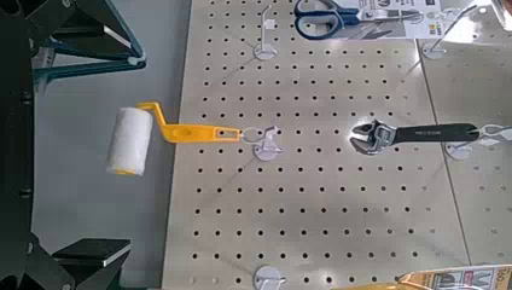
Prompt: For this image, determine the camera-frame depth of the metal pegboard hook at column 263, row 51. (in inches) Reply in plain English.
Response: The camera is 17.4in from the metal pegboard hook at column 263, row 51.

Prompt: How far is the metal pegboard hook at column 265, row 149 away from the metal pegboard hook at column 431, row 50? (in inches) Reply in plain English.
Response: Somewhere around 13.0in.

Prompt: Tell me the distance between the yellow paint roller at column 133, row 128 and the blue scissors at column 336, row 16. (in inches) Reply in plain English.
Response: Estimated: 11.9in.

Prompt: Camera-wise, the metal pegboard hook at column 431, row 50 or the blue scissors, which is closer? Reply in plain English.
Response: Closer: the blue scissors

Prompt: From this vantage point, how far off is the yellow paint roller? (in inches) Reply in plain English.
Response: 12.2in or so.

